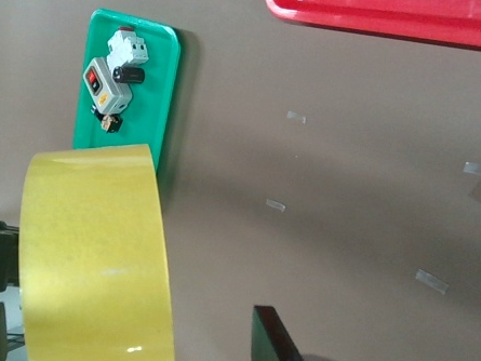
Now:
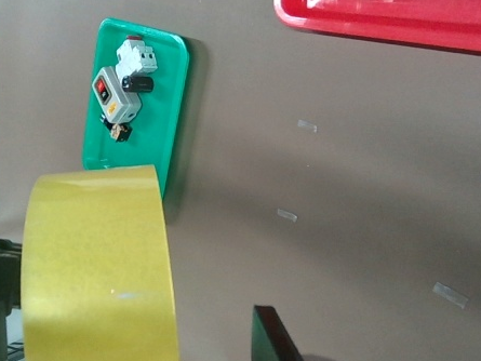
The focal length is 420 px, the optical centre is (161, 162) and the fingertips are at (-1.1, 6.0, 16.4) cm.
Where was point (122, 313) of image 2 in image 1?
[118, 281]
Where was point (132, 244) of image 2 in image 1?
[127, 216]
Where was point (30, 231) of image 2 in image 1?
[28, 204]
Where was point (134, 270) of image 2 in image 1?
[129, 240]
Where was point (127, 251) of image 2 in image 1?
[122, 222]
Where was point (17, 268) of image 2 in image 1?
[14, 243]
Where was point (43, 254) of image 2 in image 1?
[41, 225]
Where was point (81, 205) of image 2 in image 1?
[77, 180]
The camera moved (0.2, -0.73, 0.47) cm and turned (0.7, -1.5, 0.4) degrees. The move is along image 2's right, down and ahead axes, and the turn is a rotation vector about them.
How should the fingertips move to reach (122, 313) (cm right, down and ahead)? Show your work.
Same point in image 1: (118, 281)
Lens distortion: small, but the shift is too small to rely on once the turn is undone
Depth by eye ≈ 14.1 cm
Right of the camera = (x - centre x) * depth / focal length = (122 - 161) * 14.1 / 420 = -1.3 cm
Down from the camera = (y - centre y) * depth / focal length = (313 - 162) * 14.1 / 420 = 5.1 cm
From the fingertips = (right, down, depth) - fingertips = (-1.3, 5.1, 14.1) - (-1.1, 6.0, 16.4) = (-0.2, -0.9, -2.3) cm
Between the fingers? maybe
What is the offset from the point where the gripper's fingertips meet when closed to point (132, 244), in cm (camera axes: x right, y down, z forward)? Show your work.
Same point in image 1: (127, 216)
Lens distortion: small
Without the rotation = (127, 216) rotated by (-0.7, 1.5, -0.4) degrees = (138, 221)
Parallax in y = 221 - 244 = -23 px
Pixels from centre = 221 - 162 = 59 px
Depth = (focal length * move down - pixels from centre * move ahead) / parallax = (420 * (-0.73) - 59 * 0.47) / (-23) = (-306.6 - 27.73) / (-23) = -334.33 / (-23) = 14.5 cm
Right of the camera = (x - centre x) * depth / focal length = (132 - 161) * 14.5 / 420 = -1.0 cm
Down from the camera = (y - centre y) * depth / focal length = (244 - 162) * 14.5 / 420 = 2.8 cm
From the fingertips = (right, down, depth) - fingertips = (-1.0, 2.8, 14.5) - (-1.1, 6.0, 16.4) = (0.1, -3.2, -1.9) cm
Between the fingers? no
